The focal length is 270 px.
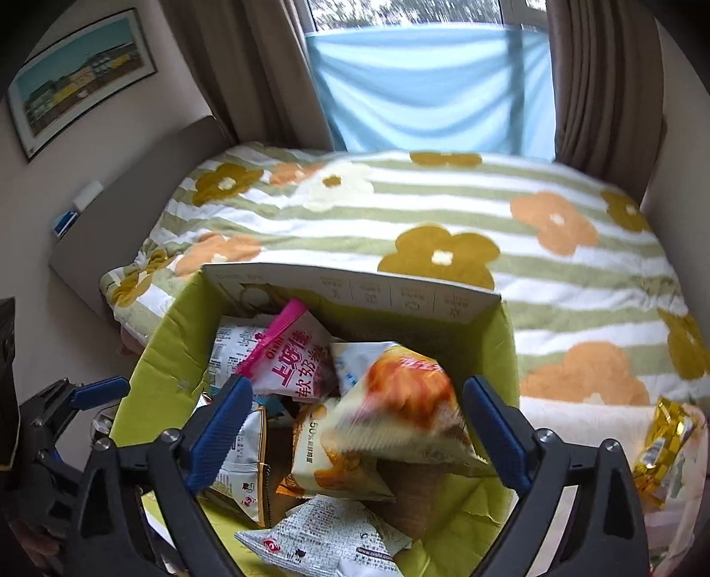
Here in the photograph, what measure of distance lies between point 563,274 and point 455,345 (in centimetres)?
50.4

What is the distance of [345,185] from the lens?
0.840m

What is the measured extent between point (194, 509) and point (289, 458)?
0.645ft

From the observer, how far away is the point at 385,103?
1.002 meters

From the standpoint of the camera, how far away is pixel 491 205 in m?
0.669

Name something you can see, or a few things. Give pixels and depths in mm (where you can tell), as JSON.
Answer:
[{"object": "orange-and-white packet", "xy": [328, 462], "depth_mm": 190}, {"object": "blurred white-and-orange packet", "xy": [400, 409], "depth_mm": 144}, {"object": "striped flower quilt", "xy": [554, 274], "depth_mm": 509}, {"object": "pink packet", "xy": [292, 355], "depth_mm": 231}, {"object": "green cardboard box", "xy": [355, 288], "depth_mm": 227}, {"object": "gold packet", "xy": [661, 448]}]

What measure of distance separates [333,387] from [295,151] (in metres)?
1.219

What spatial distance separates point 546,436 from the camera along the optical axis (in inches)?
2.53

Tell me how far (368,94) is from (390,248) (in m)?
0.895

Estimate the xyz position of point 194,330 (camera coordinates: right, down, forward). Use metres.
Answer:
(-0.179, 0.030, 0.266)

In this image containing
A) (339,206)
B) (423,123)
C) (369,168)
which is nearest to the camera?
(339,206)

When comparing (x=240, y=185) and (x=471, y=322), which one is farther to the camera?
(x=240, y=185)

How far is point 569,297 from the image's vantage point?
18.56 inches

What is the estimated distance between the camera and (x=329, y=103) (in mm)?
1063

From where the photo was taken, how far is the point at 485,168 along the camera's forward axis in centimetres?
75.9

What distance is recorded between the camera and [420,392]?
14.7 centimetres

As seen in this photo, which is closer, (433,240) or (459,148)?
(433,240)

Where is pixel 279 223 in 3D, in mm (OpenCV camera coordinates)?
(-240, -255, 813)
